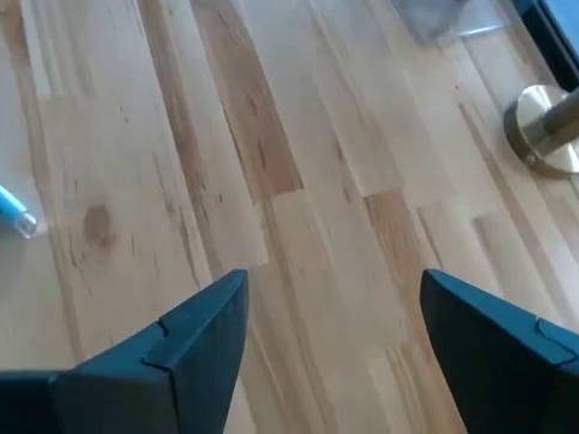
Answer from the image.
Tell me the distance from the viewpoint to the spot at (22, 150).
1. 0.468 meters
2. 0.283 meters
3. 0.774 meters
2.
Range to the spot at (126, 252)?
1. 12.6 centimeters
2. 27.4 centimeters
2.
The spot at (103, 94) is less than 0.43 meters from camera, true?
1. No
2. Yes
2.
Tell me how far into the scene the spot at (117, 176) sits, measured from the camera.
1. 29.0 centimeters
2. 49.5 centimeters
1.
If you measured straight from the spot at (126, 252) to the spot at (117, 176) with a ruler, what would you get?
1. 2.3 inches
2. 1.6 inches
1.
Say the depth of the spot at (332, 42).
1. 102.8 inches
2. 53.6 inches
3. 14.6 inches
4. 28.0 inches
3.
